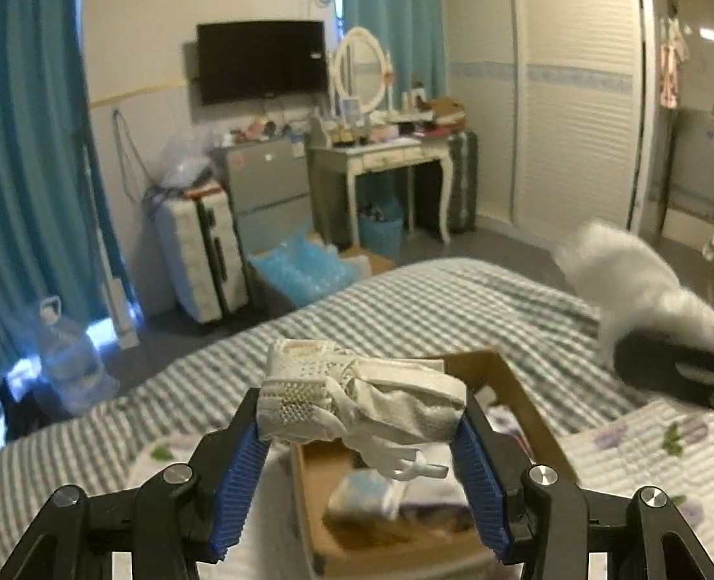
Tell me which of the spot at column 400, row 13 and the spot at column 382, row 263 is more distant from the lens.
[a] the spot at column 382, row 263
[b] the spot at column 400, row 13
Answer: b
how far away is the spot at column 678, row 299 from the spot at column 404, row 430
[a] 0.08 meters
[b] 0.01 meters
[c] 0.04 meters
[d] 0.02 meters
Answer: a
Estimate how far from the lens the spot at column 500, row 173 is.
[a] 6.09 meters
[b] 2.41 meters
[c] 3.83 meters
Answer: b
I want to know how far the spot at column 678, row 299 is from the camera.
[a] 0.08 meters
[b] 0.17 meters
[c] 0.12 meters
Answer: a
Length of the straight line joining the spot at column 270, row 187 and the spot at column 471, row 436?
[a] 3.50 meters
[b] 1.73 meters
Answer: b
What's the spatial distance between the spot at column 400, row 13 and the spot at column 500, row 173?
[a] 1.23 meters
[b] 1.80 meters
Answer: a
